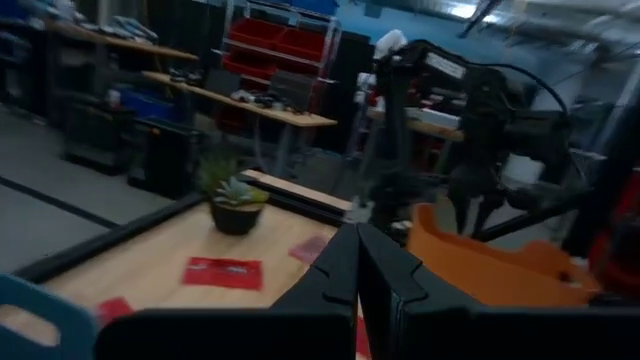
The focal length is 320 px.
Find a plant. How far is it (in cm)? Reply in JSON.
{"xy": [238, 194], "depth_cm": 54.8}
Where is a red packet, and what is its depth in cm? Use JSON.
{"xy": [225, 273], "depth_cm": 47.3}
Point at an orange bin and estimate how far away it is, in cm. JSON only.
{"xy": [530, 276], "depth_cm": 46.3}
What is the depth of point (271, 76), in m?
3.409
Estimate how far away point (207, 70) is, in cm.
293.4
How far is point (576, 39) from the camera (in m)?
4.017
